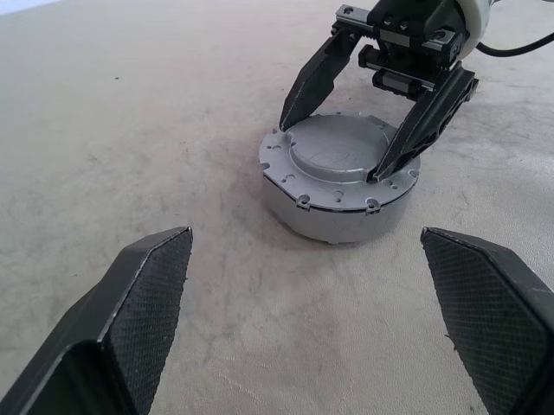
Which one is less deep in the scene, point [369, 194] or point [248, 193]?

Point [369, 194] is the nearer one.

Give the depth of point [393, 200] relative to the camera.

I'd estimate 171 mm.

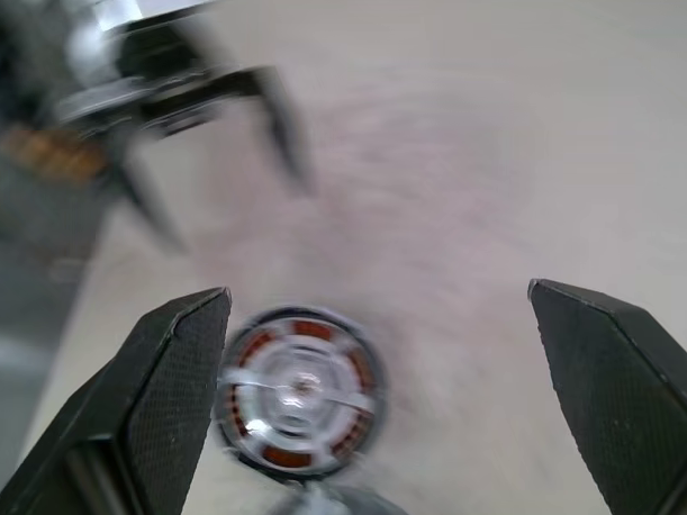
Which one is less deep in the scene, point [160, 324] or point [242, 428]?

Point [160, 324] is the nearer one.

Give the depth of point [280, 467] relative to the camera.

I'd estimate 223 mm.

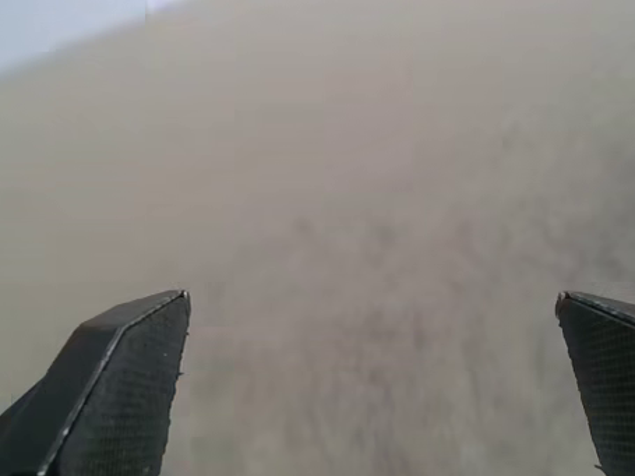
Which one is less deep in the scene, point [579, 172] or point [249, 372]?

Point [249, 372] is the nearer one.

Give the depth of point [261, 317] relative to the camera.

I'd estimate 200 mm.

